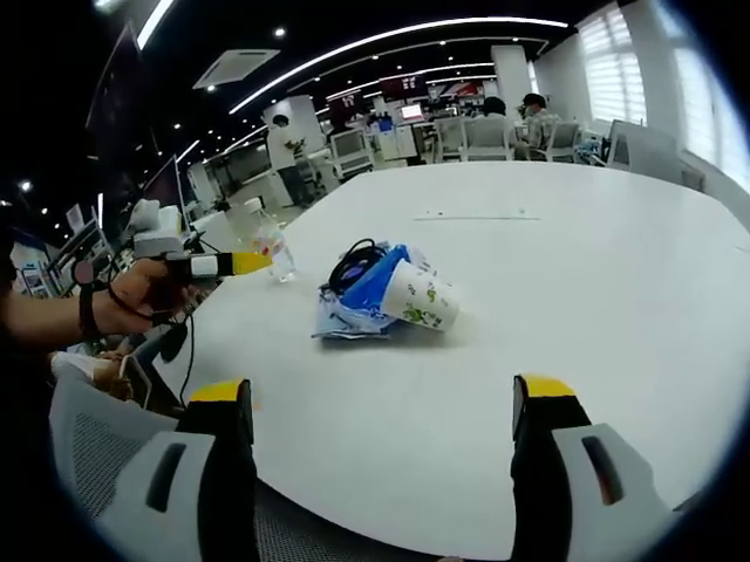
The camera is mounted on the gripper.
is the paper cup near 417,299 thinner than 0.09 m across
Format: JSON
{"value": true}

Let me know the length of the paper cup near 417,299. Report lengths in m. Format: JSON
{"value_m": 0.081}

